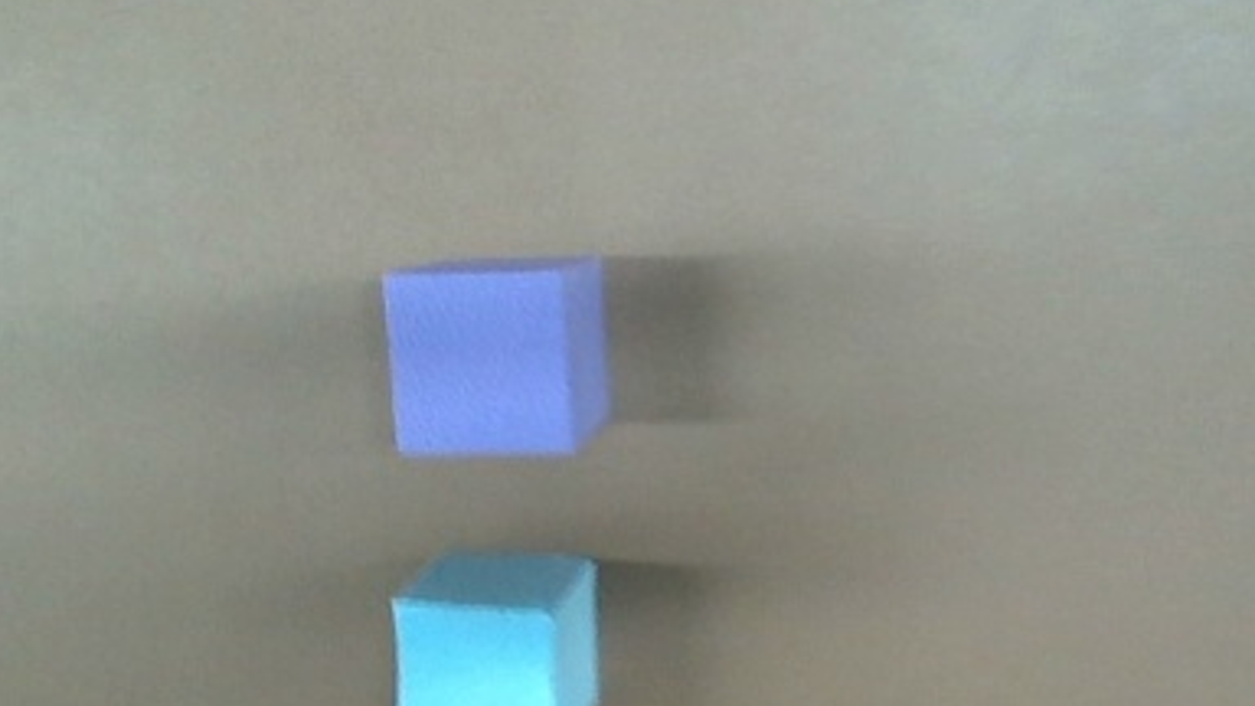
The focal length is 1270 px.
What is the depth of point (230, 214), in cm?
47.2
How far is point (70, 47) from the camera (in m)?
0.464
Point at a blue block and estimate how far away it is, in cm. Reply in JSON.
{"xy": [495, 629], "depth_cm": 43.0}
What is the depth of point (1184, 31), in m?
0.422
